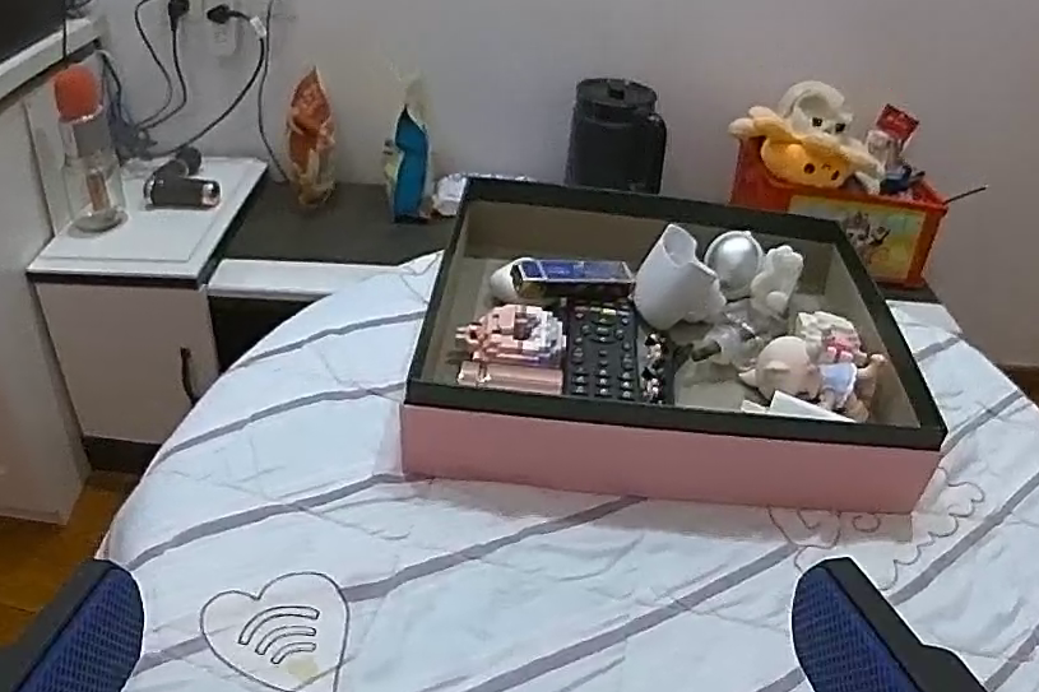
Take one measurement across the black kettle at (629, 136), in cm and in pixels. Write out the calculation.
Real size ≈ 15.1 cm
Edge pixels: (570, 129), (665, 141)
Size in pixels = √((665 - 570)² + (141 - 129)²) = 96 px
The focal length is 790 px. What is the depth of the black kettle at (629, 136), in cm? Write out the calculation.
Depth = focal length × real size / size in pixels = 790 × 15.1 / 96 = 124.3 cm
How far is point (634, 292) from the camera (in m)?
0.501
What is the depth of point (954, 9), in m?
1.114
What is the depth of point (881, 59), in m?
1.187
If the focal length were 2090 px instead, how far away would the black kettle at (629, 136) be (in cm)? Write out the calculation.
Depth = focal length × real size / size in pixels = 2090 × 15.1 / 96 = 328.7 cm
